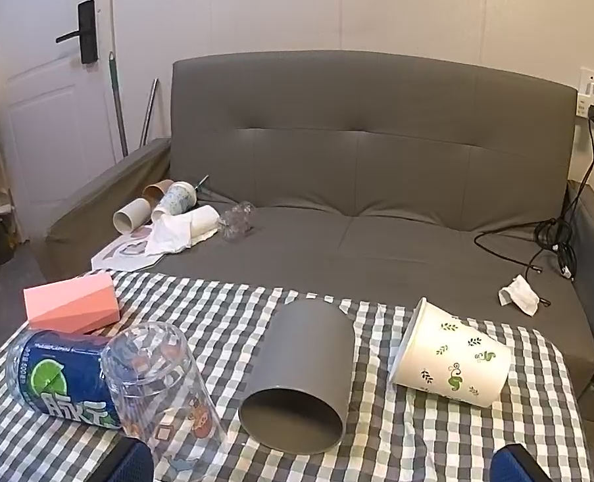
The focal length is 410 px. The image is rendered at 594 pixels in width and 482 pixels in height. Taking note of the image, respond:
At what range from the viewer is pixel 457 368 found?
0.858 ft

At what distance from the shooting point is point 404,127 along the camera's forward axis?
1010mm

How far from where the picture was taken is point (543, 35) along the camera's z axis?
0.88 meters

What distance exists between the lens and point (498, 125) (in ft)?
3.07

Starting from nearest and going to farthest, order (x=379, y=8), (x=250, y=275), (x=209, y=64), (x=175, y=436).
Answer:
(x=175, y=436) < (x=250, y=275) < (x=379, y=8) < (x=209, y=64)

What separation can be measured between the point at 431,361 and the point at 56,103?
1740 mm

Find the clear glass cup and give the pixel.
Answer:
(163,401)

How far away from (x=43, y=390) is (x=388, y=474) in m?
0.26

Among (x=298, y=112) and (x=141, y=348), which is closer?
(x=141, y=348)

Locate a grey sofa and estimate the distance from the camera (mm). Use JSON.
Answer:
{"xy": [370, 148], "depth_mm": 1049}

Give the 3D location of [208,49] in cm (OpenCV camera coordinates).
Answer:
(-28.4, -62.3, 117.9)

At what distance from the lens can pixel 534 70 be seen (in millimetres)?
929

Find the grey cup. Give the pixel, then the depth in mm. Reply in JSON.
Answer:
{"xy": [301, 388], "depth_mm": 226}

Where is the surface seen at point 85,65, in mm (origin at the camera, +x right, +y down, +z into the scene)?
(-801, -714, 1310)

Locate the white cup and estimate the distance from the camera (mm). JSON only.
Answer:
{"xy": [452, 361], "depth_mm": 263}

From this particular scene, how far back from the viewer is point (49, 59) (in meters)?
1.33

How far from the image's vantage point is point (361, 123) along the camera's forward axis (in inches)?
40.95

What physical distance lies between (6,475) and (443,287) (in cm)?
78.8

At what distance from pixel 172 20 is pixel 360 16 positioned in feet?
1.96

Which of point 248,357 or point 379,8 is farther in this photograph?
point 379,8

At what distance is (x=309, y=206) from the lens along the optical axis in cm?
113.7
